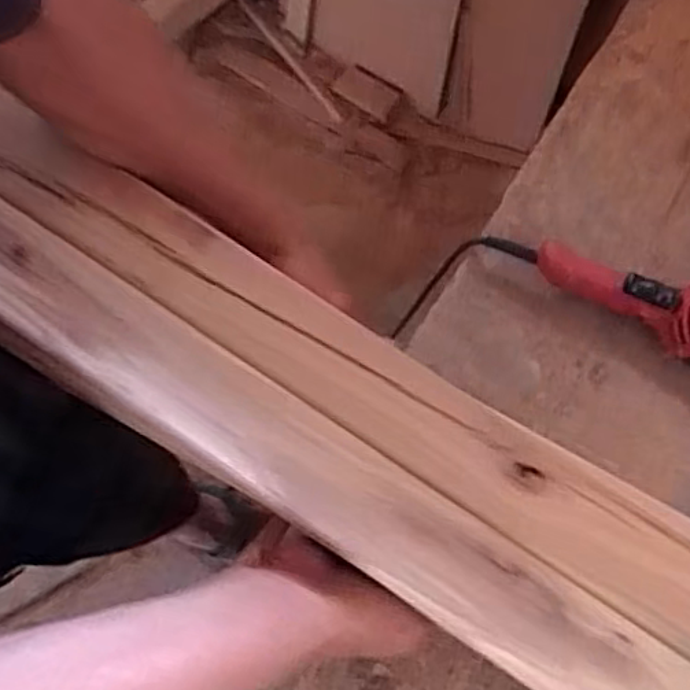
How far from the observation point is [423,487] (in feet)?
1.493

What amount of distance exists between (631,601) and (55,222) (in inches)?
16.45

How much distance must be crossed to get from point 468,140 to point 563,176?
2.688 ft

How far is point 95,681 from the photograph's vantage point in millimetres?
401

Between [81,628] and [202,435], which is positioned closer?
[81,628]

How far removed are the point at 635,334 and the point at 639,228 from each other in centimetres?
11.5

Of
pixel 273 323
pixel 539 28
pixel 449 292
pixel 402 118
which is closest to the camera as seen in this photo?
pixel 273 323

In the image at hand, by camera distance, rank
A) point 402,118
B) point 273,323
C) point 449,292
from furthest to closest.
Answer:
point 402,118 > point 449,292 > point 273,323

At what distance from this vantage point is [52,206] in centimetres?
51.8

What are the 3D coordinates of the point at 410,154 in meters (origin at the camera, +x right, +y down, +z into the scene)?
(0.138, -0.395, 1.573)

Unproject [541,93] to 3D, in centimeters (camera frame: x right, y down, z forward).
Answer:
(38.2, -49.1, 144.2)

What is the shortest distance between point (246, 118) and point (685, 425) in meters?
1.242

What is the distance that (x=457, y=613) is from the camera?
43.4cm

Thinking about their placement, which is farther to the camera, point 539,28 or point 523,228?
point 539,28

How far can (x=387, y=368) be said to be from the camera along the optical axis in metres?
0.477

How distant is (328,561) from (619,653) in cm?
17.9

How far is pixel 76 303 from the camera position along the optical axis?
49.5cm

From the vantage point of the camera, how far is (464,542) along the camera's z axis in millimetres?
445

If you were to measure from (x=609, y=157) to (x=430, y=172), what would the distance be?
819mm

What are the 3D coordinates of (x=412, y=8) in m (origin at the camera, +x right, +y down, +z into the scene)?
(0.131, -0.654, 1.462)

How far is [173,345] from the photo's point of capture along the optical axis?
1.593ft

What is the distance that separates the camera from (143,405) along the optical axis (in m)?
0.475

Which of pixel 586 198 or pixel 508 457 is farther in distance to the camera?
pixel 586 198
